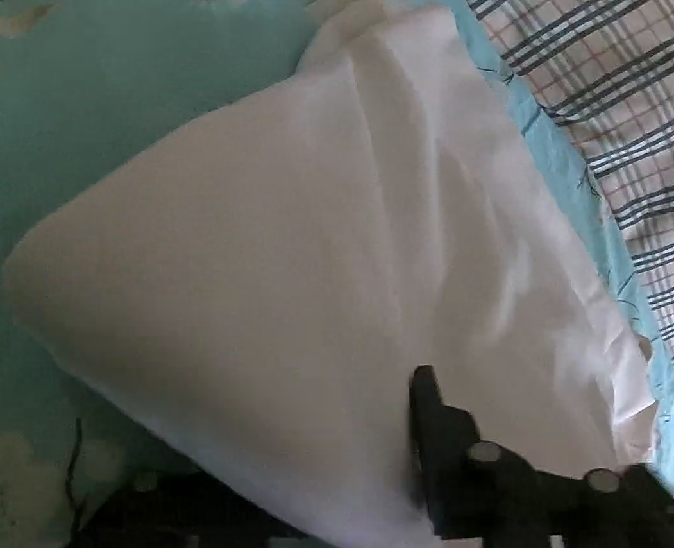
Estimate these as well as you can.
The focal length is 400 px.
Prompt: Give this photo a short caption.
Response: A black gripper reaches toward a pale cloth on a bed-like surface.

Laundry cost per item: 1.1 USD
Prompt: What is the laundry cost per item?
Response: The laundry cost is 1.1 USD per item.

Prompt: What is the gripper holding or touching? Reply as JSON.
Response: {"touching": "white cloth"}

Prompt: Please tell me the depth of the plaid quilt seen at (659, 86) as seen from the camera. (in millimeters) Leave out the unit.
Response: 275

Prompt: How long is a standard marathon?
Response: A standard marathon is about 42.2 kilometres long.

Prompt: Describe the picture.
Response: A white pillow-like cloth item lies on a blue-green patterned fabric, with a plaid fabric at the upper right and a black gripper at the bottom.

